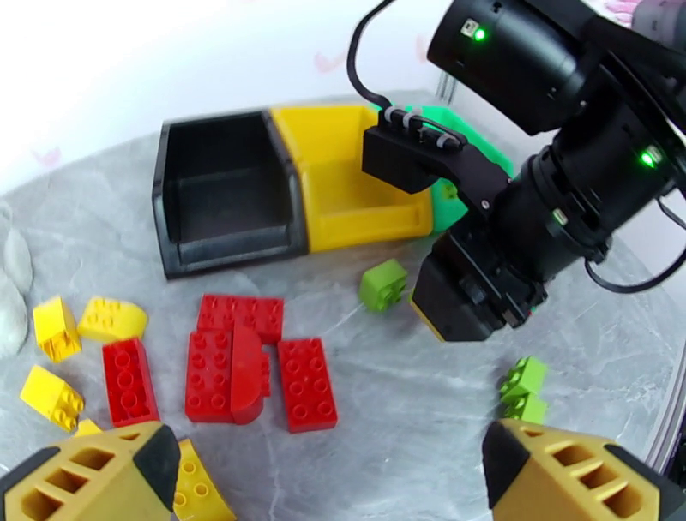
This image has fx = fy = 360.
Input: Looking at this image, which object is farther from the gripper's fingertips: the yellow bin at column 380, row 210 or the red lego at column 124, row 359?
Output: The yellow bin.
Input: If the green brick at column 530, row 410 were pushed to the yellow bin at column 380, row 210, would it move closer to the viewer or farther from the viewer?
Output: Farther.
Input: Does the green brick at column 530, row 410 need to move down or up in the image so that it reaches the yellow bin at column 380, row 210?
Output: Up.
